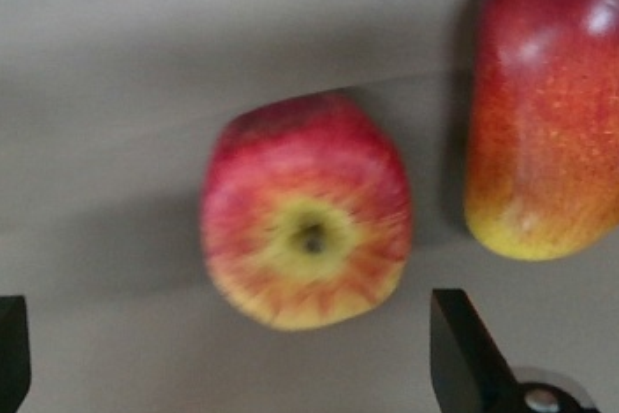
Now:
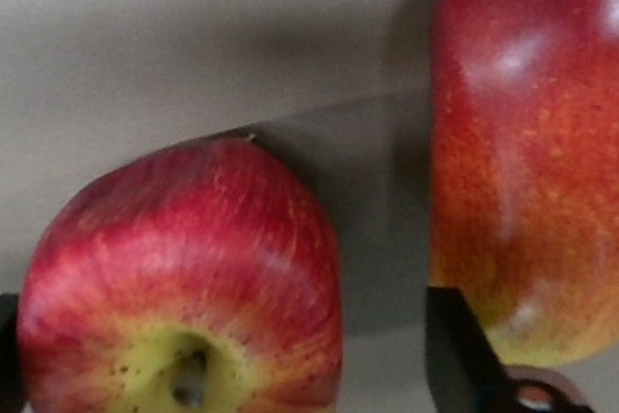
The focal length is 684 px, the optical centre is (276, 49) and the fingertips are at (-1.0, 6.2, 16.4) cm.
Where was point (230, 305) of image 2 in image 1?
[348, 187]
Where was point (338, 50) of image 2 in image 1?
[406, 37]
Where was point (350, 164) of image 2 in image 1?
[407, 119]
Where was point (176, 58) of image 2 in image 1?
[291, 39]
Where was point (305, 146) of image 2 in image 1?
[377, 105]
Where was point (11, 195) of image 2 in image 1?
[162, 129]
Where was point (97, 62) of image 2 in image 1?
[234, 38]
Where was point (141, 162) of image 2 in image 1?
[269, 107]
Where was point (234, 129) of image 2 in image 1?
[329, 90]
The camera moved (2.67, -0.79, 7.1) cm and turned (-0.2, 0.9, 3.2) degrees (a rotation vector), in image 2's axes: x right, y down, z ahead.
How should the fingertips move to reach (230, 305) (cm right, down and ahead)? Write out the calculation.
Same point in image 1: (348, 187)
Lens distortion: small
With the camera's turn undone = (348, 187) rotated by (0.2, -0.9, -3.2) degrees = (345, 180)
Disparity in y = 180 − 305 = -125 px
Pixels from centre = 180 − 49 = 131 px
Depth = (focal length × move down − pixels from centre × move ahead) / disparity = (684 × (-0.79) − 131 × 7.1) / (-125) = (-540.36 − 930.1) / (-125) = -1470.46 / (-125) = 11.8 cm
Right of the camera = (x − centre x) × depth / focal length = (230 − 276) × 11.8 / 684 = -0.8 cm
Down from the camera = (y − centre y) × depth / focal length = (305 − 49) × 11.8 / 684 = 4.4 cm
Offset = (right, down, depth) − fingertips = (-0.8, 4.4, 11.8) − (-1.0, 6.2, 16.4) = (0.2, -1.8, -4.6) cm
Is that point where the fingertips would close? no
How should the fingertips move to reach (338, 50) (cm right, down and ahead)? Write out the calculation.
Same point in image 1: (406, 37)
Lens distortion: small
With the camera's turn undone = (406, 37) rotated by (0.2, -0.9, -3.2) degrees = (394, 28)
Disparity in x = 394 − 338 = 56 px
Pixels from centre = 394 − 276 = 118 px
Depth = (focal length × move right − pixels from centre × move ahead) / disparity = (684 × 2.67 − 118 × 7.1) / 56 = (1826.28 − 837.8) / 56 = 988.48 / 56 = 17.7 cm
Right of the camera = (x − centre x) × depth / focal length = (338 − 276) × 17.7 / 684 = 1.6 cm
Down from the camera = (y − centre y) × depth / focal length = (50 − 49) × 17.7 / 684 = 0.0 cm
Offset = (right, down, depth) − fingertips = (1.6, 0.0, 17.7) − (-1.0, 6.2, 16.4) = (2.6, -6.2, 1.3) cm
Is that point where the fingertips would close? no
